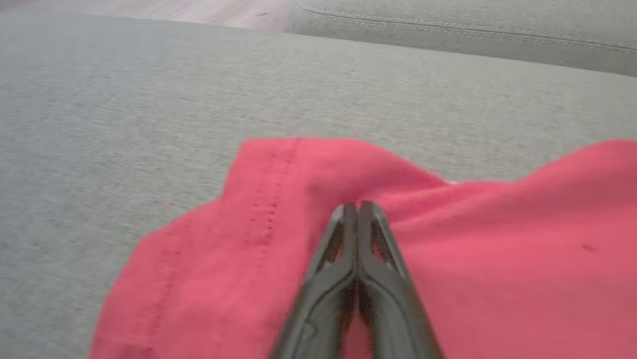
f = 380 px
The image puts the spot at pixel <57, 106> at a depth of 225 millimetres.
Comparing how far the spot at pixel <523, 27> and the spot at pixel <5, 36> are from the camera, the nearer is the spot at pixel <5, 36>.
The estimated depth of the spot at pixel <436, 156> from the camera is 171 millimetres.
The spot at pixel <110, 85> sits 240 millimetres from the camera.
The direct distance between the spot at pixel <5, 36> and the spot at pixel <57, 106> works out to 150 millimetres.
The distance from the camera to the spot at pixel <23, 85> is 248 millimetres.
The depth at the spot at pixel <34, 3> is 1502 millimetres.
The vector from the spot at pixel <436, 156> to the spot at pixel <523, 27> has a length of 288 millimetres.
